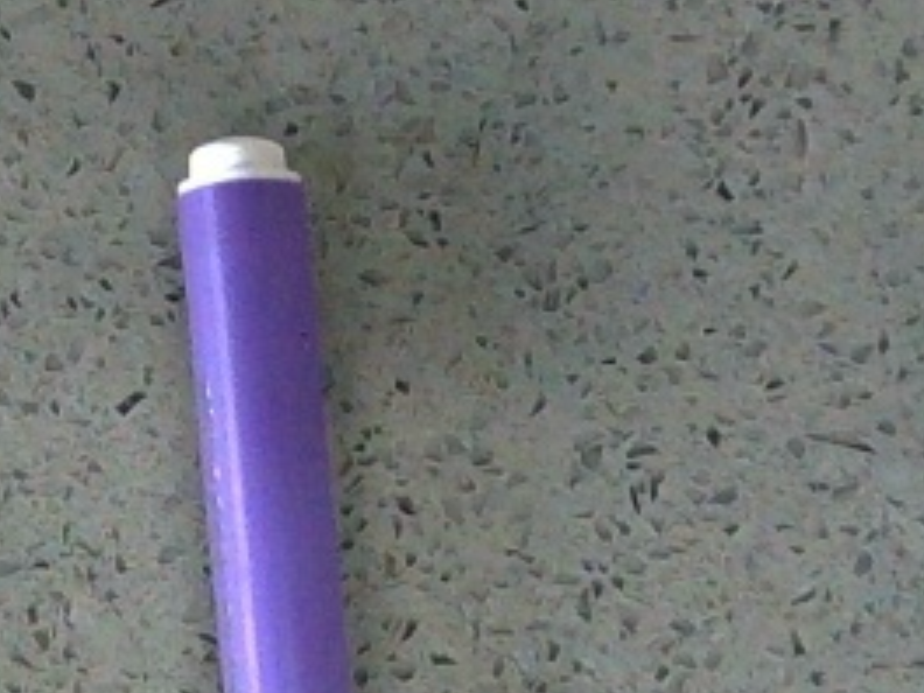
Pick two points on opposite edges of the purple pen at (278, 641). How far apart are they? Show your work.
True span: about 1.5 cm
Edge pixels: (219, 647), (344, 635)
Span in pixels = sqrt((344 - 219)^2 + (647 - 635)^2) = 126 px
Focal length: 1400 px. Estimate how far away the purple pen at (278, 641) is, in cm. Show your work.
Distance from the camera = focal length * true span / span in pixels = 1400 * 1.5 / 126 = 16.7 cm
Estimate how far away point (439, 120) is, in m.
0.173
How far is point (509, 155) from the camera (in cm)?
17.2
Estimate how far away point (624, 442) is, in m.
0.169
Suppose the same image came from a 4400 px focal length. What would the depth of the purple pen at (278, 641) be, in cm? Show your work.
Distance from the camera = focal length * true span / span in pixels = 4400 * 1.5 / 126 = 52.4 cm
